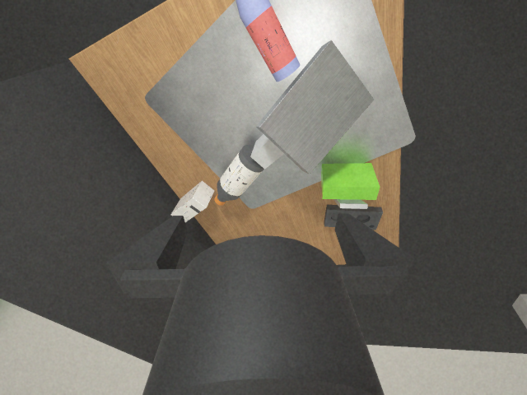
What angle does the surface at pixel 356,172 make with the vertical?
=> About 0°
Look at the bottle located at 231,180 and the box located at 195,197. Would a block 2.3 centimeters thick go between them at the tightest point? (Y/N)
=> N
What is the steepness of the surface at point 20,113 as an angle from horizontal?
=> About 90°
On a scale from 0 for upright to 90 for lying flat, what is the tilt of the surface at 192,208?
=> About 90°
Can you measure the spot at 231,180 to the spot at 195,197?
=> About 12.3 centimeters
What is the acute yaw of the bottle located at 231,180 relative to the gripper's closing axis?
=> About 56°
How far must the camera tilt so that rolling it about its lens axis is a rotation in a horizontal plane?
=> About 44°
